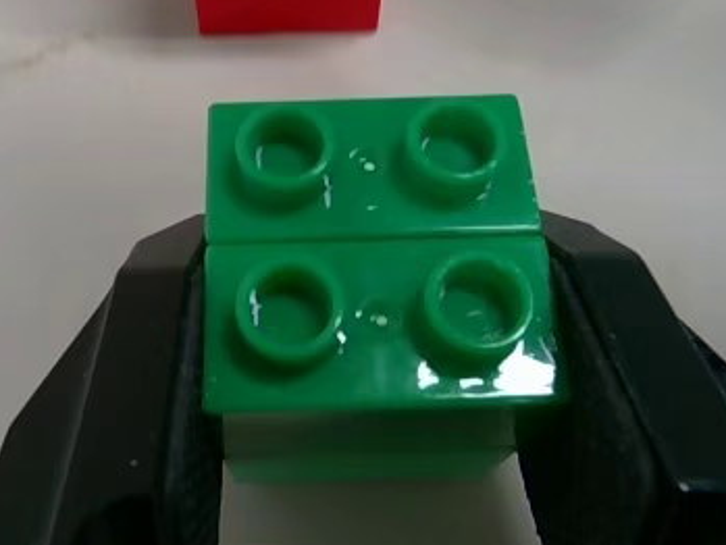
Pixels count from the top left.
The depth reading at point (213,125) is 8.3 centimetres.
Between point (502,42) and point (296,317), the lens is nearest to point (296,317).
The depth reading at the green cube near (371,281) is 7.7 centimetres.
